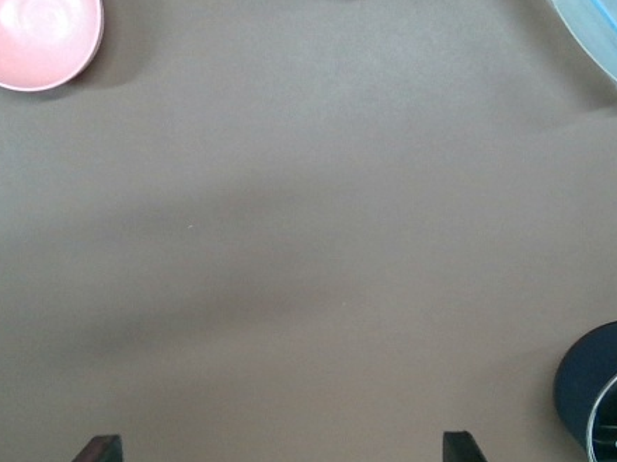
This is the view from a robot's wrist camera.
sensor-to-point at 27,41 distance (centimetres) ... 50.8
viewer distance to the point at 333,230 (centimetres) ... 55.7
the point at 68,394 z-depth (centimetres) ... 59.5
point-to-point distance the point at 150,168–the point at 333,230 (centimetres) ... 19.2
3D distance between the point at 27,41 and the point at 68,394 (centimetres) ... 36.6
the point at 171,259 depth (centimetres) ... 56.4
